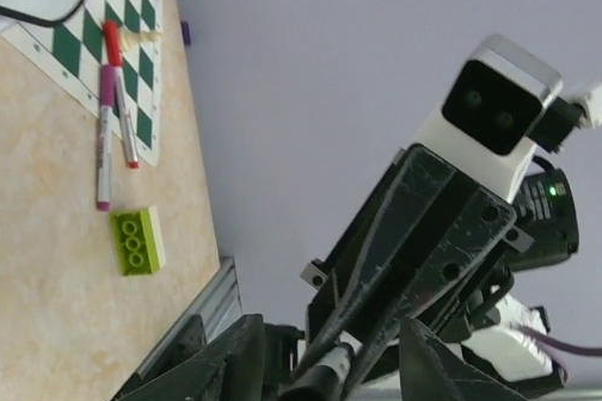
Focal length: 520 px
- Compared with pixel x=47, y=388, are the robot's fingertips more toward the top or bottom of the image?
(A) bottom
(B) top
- (B)
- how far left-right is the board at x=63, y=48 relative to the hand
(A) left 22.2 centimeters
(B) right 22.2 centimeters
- (A)
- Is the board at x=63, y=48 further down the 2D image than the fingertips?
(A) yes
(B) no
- (B)
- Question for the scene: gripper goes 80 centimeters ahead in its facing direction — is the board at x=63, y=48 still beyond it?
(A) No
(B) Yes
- (A)
